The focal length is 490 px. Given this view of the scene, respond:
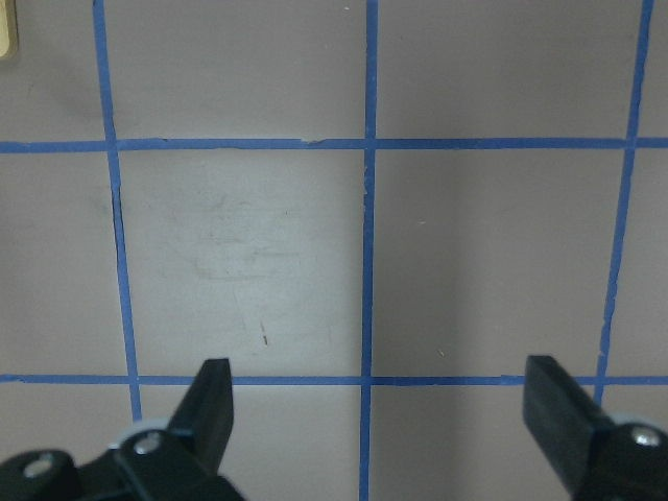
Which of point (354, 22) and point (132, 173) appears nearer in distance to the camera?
point (354, 22)

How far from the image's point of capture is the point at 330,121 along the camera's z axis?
0.443 metres

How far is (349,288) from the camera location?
477 mm

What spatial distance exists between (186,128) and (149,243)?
0.115 meters

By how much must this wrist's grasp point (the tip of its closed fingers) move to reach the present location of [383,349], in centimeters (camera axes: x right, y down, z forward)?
(3.0, 6.2, 33.2)

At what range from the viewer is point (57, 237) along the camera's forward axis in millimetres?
468

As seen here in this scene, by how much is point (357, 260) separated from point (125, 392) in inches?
10.89

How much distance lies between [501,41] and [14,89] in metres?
0.438

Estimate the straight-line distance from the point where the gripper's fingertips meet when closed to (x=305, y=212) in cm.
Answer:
31.4

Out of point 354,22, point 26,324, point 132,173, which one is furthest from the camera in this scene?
point 26,324

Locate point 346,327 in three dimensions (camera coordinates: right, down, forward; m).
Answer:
(0.003, 0.078, 0.486)

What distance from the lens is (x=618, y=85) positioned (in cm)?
43.5

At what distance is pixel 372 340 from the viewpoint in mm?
489

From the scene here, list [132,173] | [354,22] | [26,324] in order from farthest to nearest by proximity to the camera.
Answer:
[26,324], [132,173], [354,22]

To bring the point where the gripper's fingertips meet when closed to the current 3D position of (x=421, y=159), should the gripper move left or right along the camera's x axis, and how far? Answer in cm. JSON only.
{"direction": "right", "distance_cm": 6.1}

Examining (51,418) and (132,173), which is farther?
(51,418)

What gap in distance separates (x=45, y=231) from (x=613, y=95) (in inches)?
21.35

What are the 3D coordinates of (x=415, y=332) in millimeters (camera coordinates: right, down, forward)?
(73, 83, 487)

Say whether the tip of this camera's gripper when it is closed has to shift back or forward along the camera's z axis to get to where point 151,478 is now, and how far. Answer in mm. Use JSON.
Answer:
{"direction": "back", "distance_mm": 71}

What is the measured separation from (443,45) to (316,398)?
1.180 feet

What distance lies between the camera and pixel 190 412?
0.113 m

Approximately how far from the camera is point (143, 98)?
1.443 ft

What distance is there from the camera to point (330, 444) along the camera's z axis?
51.4cm

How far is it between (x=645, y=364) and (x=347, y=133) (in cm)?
38.0

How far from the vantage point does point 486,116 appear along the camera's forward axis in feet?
1.449

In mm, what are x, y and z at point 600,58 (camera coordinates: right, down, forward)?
(228, -168, 431)

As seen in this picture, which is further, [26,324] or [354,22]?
[26,324]
